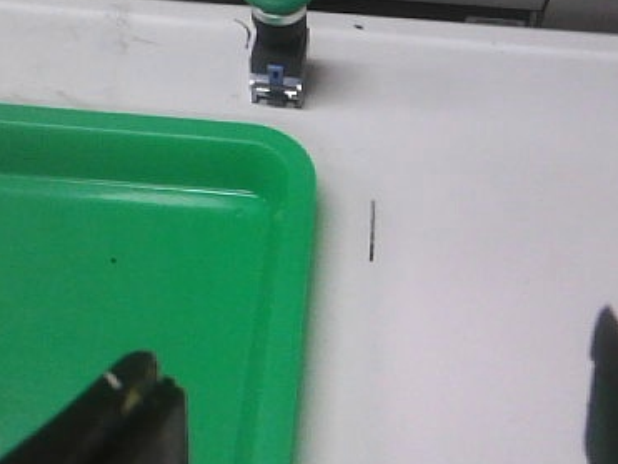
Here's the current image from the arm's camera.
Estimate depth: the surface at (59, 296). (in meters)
0.391m

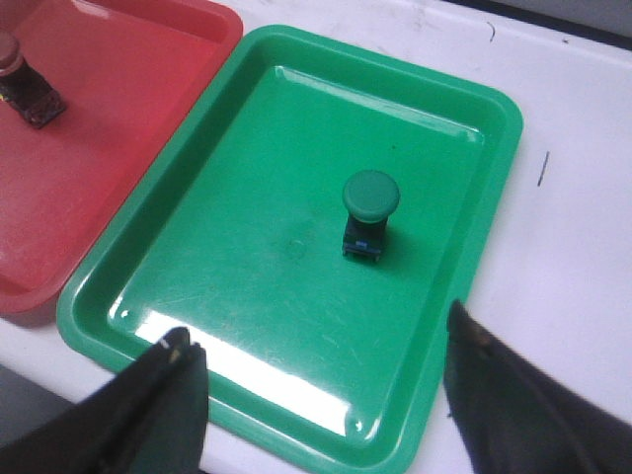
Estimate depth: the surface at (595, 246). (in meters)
0.382m

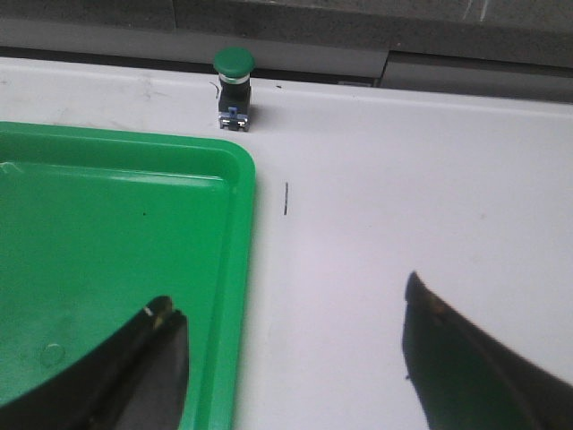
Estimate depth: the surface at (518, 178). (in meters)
0.450m

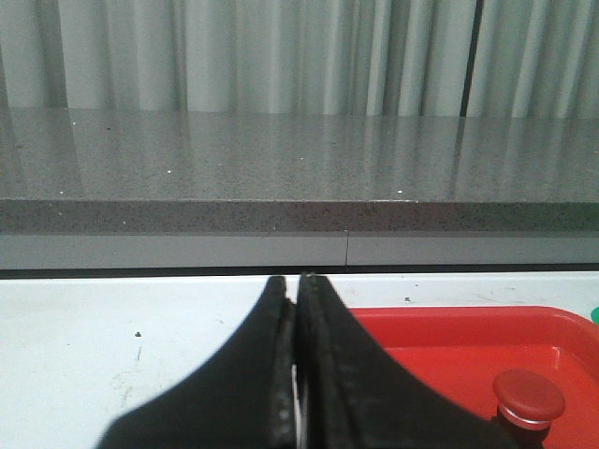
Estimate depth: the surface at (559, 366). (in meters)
0.401m

